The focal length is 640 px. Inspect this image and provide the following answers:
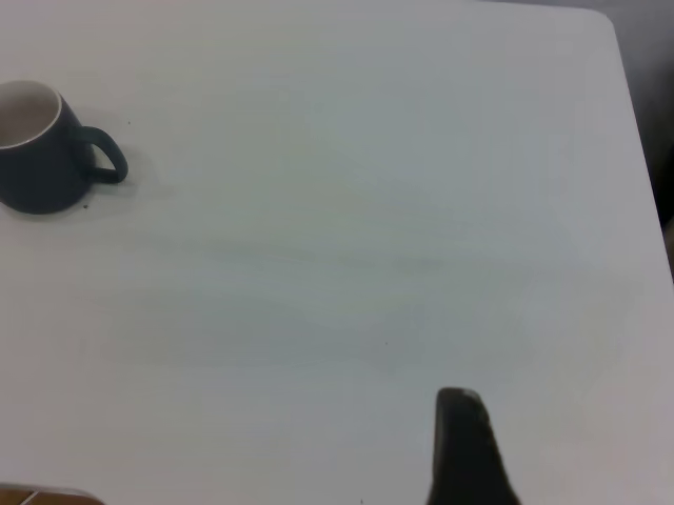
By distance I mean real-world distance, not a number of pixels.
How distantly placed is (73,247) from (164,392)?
165mm

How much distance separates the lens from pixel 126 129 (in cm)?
63.7

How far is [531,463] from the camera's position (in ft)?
1.53

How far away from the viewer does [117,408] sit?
486mm

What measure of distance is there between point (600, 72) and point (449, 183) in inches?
9.08

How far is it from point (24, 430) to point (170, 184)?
9.62 inches

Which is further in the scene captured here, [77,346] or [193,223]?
[193,223]

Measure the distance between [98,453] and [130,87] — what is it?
1.240 ft

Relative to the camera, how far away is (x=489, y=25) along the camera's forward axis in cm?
72.4

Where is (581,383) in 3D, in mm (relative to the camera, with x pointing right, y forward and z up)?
(194, 500, -97)

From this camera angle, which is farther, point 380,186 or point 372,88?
point 372,88

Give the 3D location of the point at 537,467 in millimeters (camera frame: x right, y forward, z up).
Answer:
(149, 465, -151)

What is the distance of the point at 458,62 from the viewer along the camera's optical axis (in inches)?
27.23

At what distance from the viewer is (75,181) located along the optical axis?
568 mm

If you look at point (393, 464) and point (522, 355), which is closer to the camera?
point (393, 464)

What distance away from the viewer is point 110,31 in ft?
2.35

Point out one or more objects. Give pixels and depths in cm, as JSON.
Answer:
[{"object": "grey cup", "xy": [36, 146], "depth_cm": 51.3}]

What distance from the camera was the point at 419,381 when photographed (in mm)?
499
